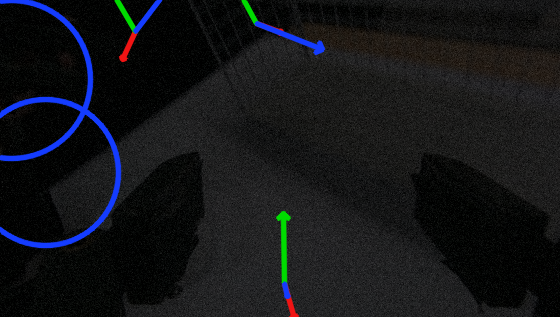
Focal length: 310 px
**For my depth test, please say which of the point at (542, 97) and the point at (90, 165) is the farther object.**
the point at (90, 165)

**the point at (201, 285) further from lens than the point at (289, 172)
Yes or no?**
no

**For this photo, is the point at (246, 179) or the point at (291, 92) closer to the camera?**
the point at (246, 179)

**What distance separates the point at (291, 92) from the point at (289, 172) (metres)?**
roughly 0.146 meters

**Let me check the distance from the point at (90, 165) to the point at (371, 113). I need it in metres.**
roughly 0.451 meters

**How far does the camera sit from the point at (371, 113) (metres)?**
roughly 0.373 meters

